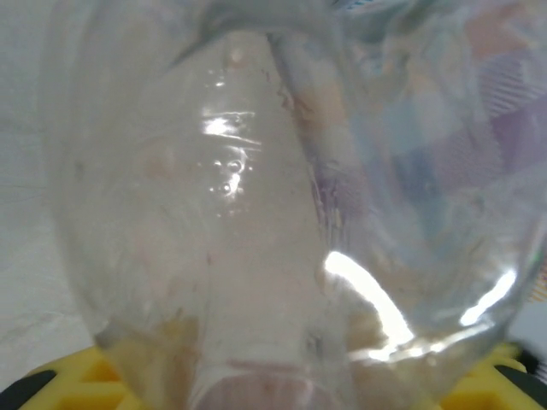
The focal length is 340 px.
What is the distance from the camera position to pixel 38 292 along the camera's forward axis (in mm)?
243

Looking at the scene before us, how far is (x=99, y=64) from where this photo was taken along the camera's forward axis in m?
0.31

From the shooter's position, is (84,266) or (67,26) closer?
(84,266)

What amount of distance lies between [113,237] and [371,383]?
257 mm

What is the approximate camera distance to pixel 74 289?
0.855ft

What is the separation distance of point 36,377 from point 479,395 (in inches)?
3.08

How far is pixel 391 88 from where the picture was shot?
13.90 inches

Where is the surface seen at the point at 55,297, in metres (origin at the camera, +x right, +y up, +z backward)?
(-0.161, -0.069, -0.250)

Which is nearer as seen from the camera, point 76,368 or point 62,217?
point 76,368

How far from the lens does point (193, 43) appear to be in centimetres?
32.1

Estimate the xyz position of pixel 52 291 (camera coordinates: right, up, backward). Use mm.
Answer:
(-162, -64, -250)

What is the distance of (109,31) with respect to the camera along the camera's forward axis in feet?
1.03

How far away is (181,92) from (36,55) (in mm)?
125

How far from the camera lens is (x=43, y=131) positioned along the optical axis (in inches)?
10.81

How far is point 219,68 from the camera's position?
0.32 metres

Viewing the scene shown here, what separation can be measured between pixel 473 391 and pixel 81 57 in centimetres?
36.5

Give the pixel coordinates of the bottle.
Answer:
[256, 213]

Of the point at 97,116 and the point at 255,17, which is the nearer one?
the point at 97,116
